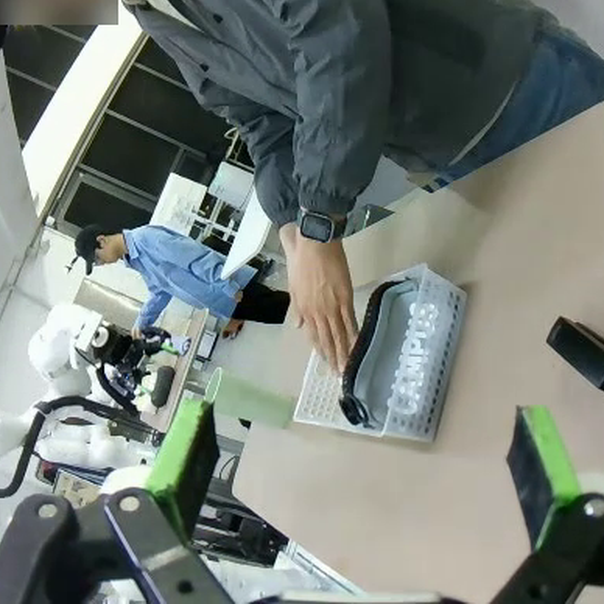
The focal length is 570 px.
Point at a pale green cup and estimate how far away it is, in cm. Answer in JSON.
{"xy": [237, 397], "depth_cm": 99.4}
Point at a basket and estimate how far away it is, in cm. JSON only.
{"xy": [430, 323], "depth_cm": 67.3}
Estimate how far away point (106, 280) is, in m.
5.113
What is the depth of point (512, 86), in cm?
73.9
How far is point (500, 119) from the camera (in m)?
0.778
